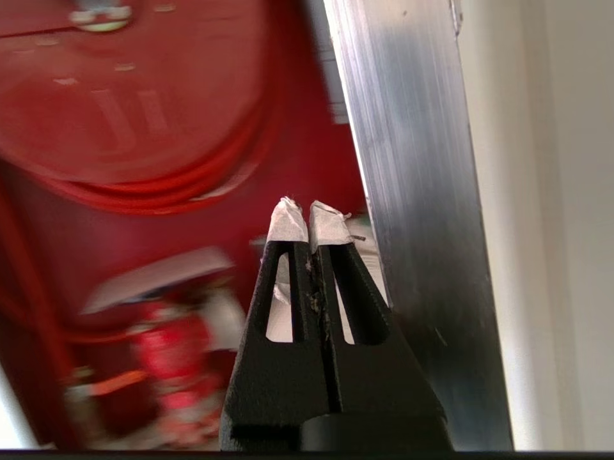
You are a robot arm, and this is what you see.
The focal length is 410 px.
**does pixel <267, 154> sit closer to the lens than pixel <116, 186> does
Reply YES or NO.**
NO.

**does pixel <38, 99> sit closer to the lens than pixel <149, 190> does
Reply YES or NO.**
YES.

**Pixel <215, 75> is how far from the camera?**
53.0cm.

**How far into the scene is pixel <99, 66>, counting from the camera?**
48.1cm.

